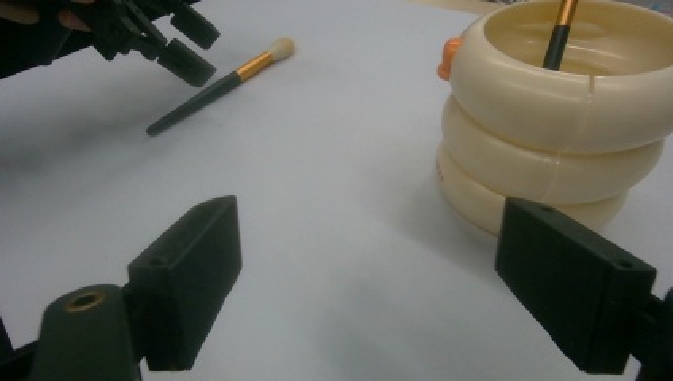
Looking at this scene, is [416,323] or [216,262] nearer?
[216,262]

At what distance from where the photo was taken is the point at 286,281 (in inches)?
7.72

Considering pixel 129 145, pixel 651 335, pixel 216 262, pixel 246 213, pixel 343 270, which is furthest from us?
pixel 129 145

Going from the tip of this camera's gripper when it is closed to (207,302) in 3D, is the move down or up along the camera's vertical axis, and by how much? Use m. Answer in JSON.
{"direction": "down", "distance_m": 0.019}

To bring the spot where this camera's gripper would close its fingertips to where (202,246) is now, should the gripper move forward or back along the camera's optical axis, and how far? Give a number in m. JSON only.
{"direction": "back", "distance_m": 0.037}

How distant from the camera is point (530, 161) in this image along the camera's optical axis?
15.2cm

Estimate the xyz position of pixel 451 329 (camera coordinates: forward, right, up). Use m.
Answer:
(0.170, 0.057, -0.069)

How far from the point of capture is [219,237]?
0.08 meters

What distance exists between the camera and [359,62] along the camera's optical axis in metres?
0.35

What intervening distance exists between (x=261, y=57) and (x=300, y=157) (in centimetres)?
15.6

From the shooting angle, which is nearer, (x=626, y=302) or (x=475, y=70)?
(x=626, y=302)

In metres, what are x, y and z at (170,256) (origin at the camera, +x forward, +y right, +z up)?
(0.067, -0.032, -0.013)

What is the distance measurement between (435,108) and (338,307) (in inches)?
7.38

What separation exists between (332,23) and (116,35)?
0.26 metres

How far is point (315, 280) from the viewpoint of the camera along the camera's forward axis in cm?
19.5

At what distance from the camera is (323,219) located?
0.731 ft

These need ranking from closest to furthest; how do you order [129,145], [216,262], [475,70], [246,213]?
1. [216,262]
2. [475,70]
3. [246,213]
4. [129,145]

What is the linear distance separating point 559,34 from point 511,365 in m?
0.16

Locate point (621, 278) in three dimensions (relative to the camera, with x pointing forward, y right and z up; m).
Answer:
(0.064, 0.053, -0.016)

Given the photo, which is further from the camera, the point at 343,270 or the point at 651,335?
the point at 343,270

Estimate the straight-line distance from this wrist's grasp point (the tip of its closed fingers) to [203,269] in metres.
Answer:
0.05

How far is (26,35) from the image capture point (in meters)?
0.26

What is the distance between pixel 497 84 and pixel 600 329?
4.22 inches

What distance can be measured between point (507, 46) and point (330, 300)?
0.17 metres

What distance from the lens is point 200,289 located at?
7.4 cm

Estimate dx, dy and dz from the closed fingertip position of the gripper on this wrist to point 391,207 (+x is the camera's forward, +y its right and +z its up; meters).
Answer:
(0.112, 0.027, -0.004)

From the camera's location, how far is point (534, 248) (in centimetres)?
8.4
